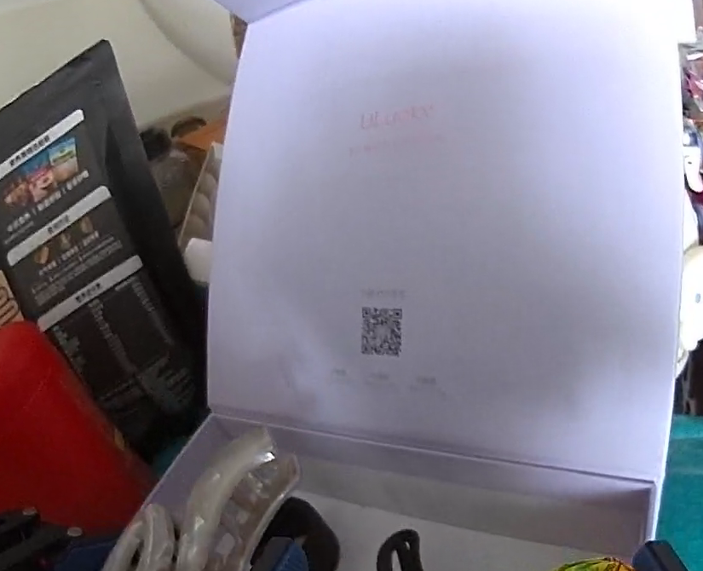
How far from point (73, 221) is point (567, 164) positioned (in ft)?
0.912

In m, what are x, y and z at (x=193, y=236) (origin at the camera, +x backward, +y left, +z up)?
(-0.339, 0.105, 0.035)

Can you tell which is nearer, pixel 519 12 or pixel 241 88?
pixel 519 12

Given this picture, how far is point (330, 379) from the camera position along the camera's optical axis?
0.220 metres

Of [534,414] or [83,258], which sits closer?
[534,414]

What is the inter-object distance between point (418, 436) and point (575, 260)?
89 millimetres

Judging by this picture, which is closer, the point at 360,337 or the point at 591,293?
the point at 591,293

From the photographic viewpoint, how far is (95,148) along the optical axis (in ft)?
0.942

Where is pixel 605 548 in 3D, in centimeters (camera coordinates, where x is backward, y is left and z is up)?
(-16.9, -9.8, -10.2)

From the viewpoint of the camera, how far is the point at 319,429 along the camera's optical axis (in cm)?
22.5

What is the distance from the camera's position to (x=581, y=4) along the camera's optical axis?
0.167 metres

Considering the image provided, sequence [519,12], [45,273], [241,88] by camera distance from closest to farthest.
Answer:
[519,12] < [241,88] < [45,273]

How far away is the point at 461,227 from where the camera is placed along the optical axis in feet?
0.618

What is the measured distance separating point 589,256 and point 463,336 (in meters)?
0.054

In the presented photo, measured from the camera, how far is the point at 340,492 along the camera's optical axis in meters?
0.242

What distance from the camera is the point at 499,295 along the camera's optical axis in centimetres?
17.8

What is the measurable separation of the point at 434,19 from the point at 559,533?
0.725ft

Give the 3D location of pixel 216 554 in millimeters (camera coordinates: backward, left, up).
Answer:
(-147, 46, -81)

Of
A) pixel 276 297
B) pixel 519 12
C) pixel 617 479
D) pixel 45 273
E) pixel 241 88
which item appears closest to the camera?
pixel 617 479

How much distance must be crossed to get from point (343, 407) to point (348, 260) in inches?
2.40

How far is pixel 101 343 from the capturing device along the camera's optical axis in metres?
0.314

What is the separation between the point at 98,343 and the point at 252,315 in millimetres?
136

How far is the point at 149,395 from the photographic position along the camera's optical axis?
1.084 feet
